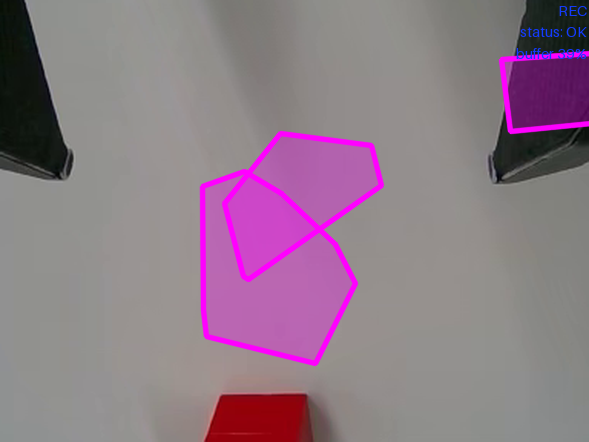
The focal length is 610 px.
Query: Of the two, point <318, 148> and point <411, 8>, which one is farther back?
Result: Point <318, 148>
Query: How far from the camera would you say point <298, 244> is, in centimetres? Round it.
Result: 18 centimetres
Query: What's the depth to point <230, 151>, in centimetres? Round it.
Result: 16 centimetres
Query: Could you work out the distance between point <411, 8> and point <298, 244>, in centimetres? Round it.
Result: 7 centimetres
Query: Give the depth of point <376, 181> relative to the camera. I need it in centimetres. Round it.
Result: 16 centimetres
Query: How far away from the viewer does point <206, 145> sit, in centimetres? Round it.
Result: 16 centimetres
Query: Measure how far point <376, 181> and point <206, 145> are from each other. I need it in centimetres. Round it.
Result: 5 centimetres
